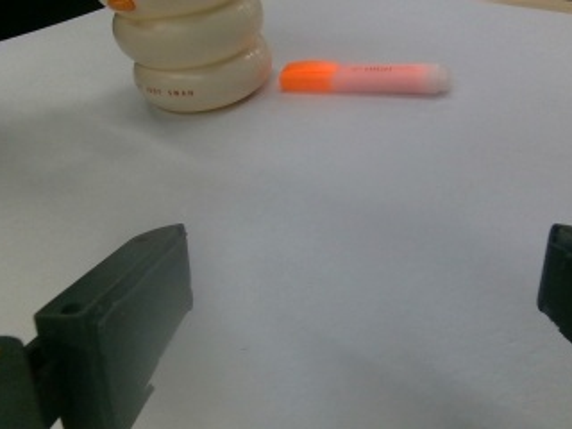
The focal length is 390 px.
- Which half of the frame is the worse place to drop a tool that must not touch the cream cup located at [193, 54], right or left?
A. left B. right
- A. left
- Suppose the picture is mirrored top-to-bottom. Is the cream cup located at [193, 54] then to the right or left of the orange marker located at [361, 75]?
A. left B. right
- A. left
